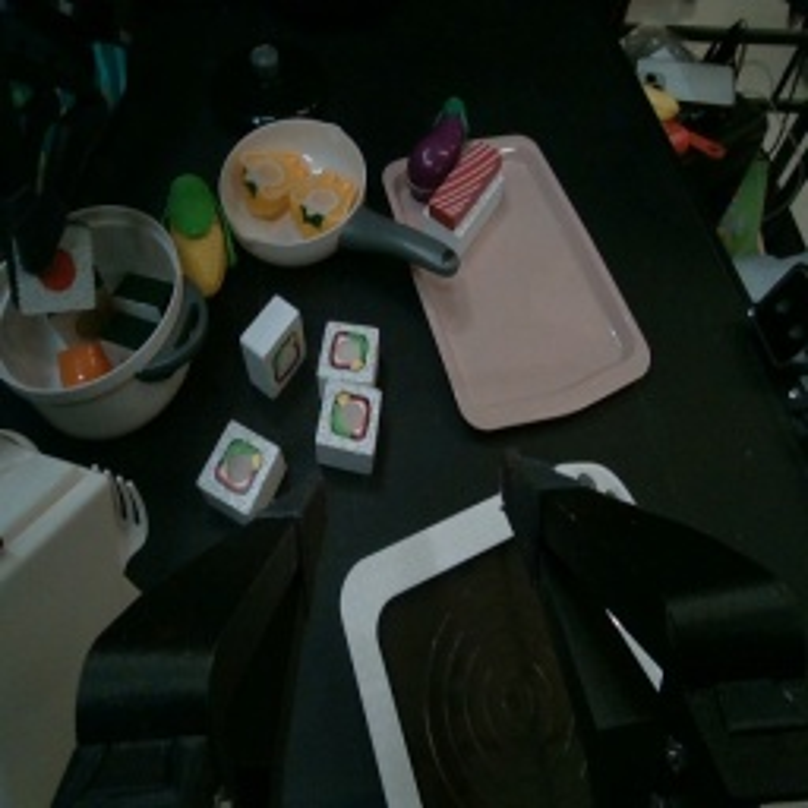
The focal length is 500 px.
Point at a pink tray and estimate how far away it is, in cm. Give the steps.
Pixel: (544, 285)
Edge pixels: (423, 308), (595, 247)
Apparent size = sqrt((595 - 423)^2 + (308 - 247)^2) = 182 px
Real size ≈ 16.1 cm
Distance from the camera = focal length * real size / apparent size = 500 * 16.1 / 182 = 44.2 cm
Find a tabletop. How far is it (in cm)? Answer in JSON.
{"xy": [680, 396], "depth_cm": 38.9}
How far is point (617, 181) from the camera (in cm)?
48.2
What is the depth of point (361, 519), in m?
0.337
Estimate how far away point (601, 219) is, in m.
0.461
